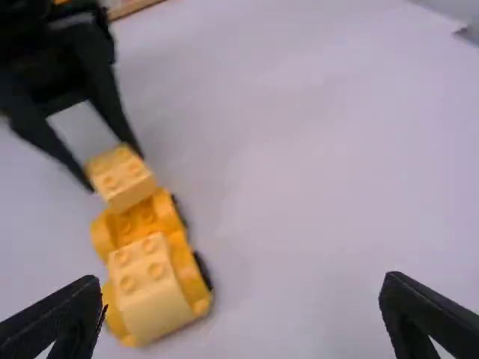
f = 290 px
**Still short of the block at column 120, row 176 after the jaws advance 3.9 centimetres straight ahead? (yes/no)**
yes

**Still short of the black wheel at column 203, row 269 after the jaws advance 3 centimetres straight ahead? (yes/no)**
yes

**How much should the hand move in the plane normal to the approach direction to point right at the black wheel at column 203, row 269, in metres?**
0.024 metres left; 0.056 metres down

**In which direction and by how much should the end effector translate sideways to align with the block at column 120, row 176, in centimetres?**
7.5 centimetres left

